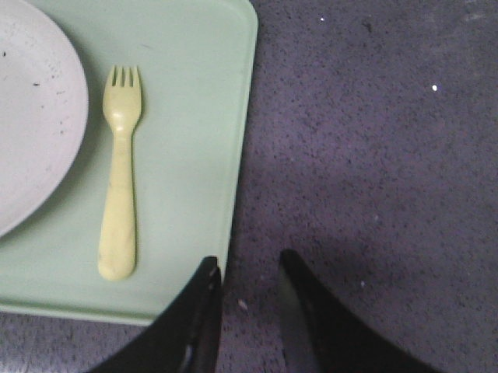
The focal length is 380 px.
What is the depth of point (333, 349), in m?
0.066
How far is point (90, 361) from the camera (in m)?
0.231
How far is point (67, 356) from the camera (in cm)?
22.9
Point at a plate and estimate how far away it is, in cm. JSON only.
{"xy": [43, 96], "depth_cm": 27.3}
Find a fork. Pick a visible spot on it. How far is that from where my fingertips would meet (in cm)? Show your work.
Where the fingertips would meet: pixel (256, 282), depth ~ 11.7 cm
Fork: pixel (121, 105), depth ~ 27.6 cm
Forward = object depth - fingertip depth = 27.6 - 11.7 = 15.9 cm
Right of the fingertips ~ -9.2 cm
Down from the fingertips ~ -8.4 cm
Total distance = sqrt(forward**2 + right**2 + down**2) = sqrt(15.9**2 + (-9.2)**2 + (-8.4)**2) = 20.2 cm
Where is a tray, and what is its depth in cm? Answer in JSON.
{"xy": [191, 47], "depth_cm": 30.2}
